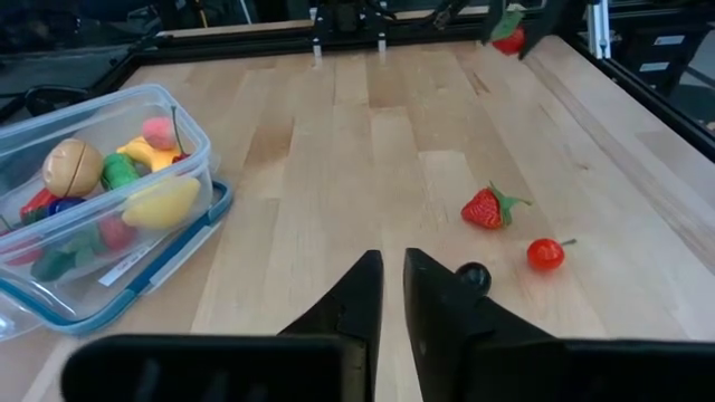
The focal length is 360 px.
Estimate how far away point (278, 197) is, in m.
0.344
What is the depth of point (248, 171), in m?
0.377
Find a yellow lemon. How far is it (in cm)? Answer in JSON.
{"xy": [162, 206], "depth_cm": 28.1}
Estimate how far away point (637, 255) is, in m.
0.271
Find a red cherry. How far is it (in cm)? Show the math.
Pixel: (545, 256)
Edge pixels: (551, 238), (551, 270)
Size in pixels = 270 − 238 = 32 px
Physical size ≈ 2.3 cm
Distance = focal length × physical size / size in pixels = 360 × 2.3 / 32 = 25.9 cm
